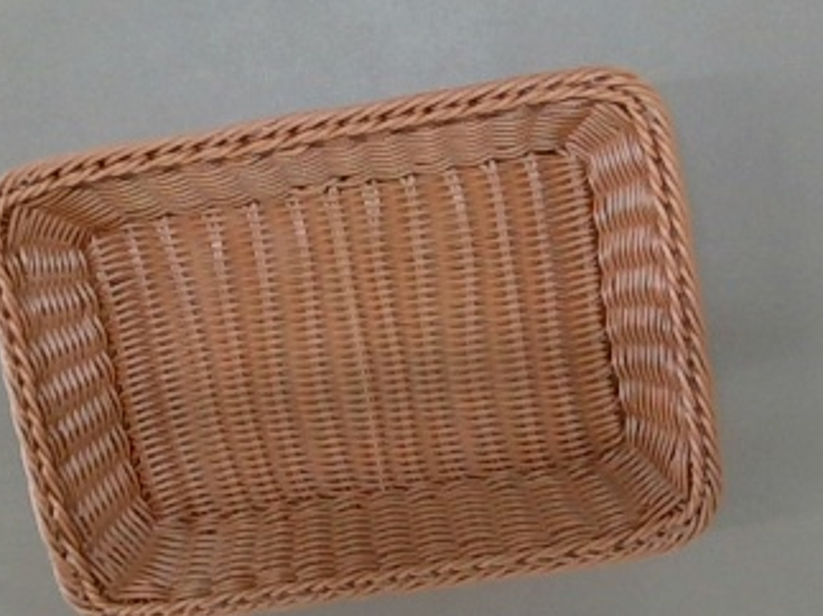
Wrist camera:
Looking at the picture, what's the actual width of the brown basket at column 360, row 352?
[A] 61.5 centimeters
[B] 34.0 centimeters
B
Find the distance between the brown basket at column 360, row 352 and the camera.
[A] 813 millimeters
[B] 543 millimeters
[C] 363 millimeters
B
